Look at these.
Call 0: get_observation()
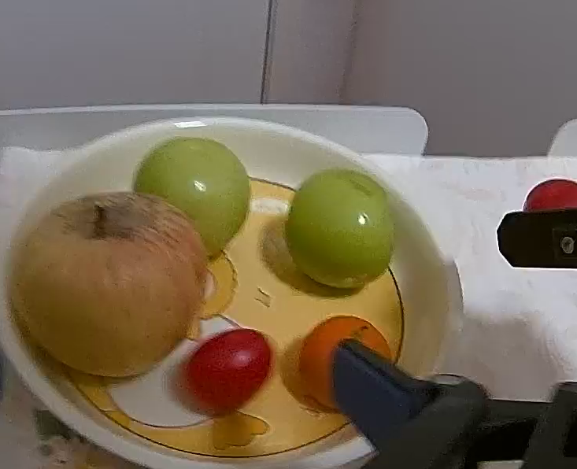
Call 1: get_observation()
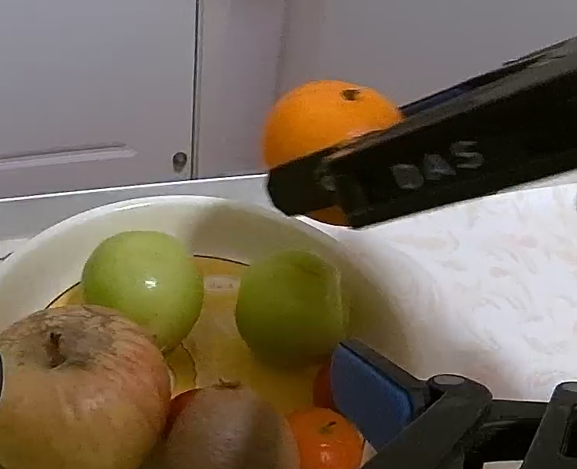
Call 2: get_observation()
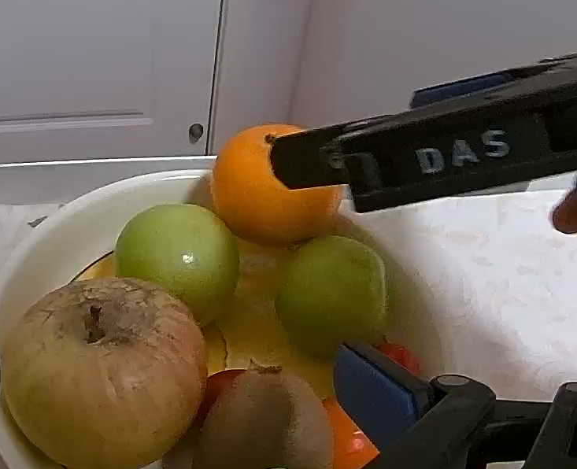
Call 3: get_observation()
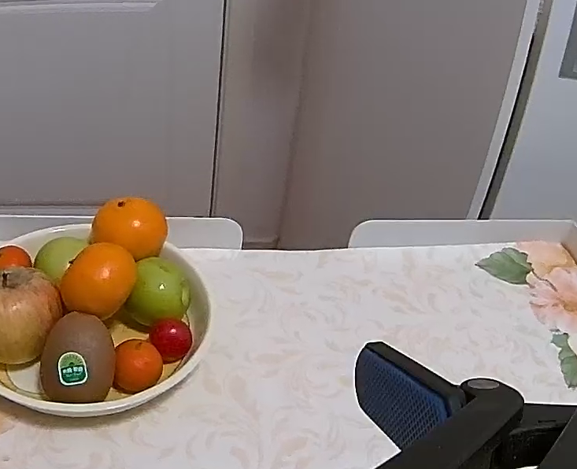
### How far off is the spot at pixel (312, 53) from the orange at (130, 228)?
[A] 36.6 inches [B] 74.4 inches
[A] 36.6 inches

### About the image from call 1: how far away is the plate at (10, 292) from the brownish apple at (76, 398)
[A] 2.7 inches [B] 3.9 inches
[B] 3.9 inches

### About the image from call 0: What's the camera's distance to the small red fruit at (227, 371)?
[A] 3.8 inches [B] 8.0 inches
[B] 8.0 inches

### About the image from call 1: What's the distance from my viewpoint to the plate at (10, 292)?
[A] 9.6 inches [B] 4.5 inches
[A] 9.6 inches

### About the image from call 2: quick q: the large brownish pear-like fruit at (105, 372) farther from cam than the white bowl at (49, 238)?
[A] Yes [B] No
[B] No

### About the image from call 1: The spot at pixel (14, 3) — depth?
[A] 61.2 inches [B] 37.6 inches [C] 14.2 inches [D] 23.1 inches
[B] 37.6 inches

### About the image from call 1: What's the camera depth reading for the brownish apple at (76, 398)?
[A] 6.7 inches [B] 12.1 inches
[A] 6.7 inches

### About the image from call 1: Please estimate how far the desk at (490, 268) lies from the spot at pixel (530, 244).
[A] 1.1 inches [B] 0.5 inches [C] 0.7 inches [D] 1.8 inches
[D] 1.8 inches

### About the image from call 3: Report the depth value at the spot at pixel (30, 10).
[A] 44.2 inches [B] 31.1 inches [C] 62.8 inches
[A] 44.2 inches

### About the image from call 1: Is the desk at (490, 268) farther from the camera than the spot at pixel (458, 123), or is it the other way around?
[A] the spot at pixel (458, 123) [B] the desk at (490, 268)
[B] the desk at (490, 268)

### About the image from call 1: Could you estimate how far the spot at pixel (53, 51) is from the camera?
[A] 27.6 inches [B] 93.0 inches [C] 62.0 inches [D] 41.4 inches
[D] 41.4 inches

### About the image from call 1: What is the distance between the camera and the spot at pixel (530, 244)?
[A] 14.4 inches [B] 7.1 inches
[A] 14.4 inches

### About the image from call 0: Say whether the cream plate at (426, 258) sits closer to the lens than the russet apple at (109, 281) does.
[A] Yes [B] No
[B] No

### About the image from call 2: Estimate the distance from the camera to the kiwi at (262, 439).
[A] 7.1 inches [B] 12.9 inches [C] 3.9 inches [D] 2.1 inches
[A] 7.1 inches

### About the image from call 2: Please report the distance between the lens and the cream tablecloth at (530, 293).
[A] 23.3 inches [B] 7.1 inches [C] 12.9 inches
[C] 12.9 inches

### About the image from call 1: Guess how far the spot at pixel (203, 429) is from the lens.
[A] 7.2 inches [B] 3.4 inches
[A] 7.2 inches

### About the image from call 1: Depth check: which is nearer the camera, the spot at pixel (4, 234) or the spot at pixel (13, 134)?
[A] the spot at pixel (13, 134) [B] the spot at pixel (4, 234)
[B] the spot at pixel (4, 234)

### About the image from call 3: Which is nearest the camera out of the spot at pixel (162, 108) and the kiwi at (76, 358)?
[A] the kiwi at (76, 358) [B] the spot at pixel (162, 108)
[A] the kiwi at (76, 358)

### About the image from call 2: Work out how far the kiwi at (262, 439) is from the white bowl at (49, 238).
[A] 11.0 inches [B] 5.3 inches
[B] 5.3 inches

